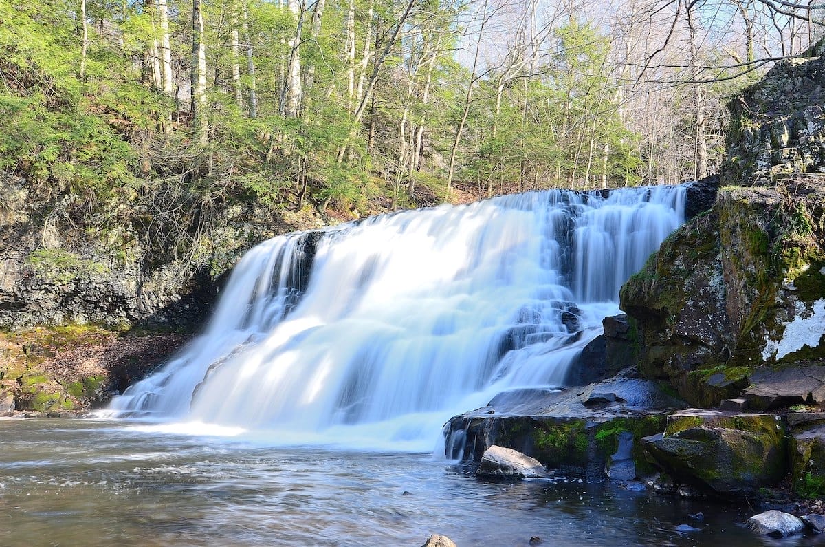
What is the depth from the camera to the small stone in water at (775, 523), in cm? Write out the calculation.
Opposite edges: (747, 519), (804, 530)
True size across the view ≈ 36.0 cm
Size in the image = sqrt((804 - 747)^2 + (530 - 519)^2) = 58 px
Focal length ≈ 640 px
Distance = focal length * true size / size in the image = 640 * 36.0 / 58 = 397.2 cm
